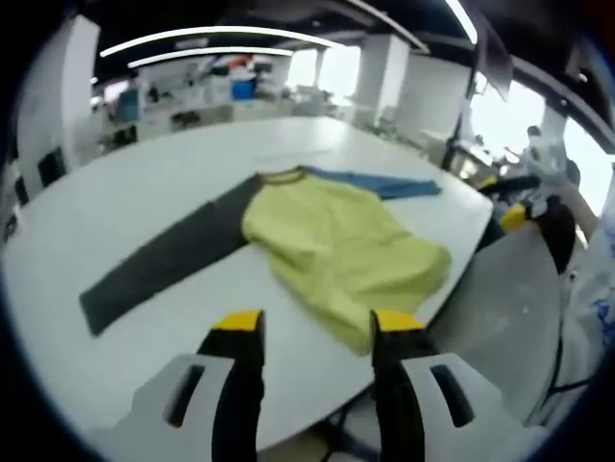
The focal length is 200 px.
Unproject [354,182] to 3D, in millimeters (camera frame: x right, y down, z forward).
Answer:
(99, -110, 513)

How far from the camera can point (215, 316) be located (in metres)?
0.204

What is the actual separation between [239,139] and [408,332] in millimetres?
804

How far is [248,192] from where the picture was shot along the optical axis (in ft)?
1.337

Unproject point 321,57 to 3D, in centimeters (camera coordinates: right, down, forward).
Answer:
(16.2, -464.2, 426.8)

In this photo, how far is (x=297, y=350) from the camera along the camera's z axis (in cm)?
19.0

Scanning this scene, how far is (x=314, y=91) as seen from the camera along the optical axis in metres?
2.107

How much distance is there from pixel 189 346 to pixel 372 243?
0.307 m

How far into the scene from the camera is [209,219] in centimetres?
32.8

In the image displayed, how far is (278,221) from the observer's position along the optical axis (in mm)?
343

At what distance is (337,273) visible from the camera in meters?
0.277

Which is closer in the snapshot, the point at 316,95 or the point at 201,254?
the point at 201,254

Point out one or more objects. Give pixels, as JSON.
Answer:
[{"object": "white table", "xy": [115, 192]}]

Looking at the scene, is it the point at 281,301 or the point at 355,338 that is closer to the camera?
the point at 355,338

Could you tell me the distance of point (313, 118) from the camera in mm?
1180

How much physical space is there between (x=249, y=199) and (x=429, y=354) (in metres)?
0.387

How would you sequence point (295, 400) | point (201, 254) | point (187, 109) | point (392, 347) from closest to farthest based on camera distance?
1. point (392, 347)
2. point (295, 400)
3. point (201, 254)
4. point (187, 109)

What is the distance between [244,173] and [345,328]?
0.423 meters
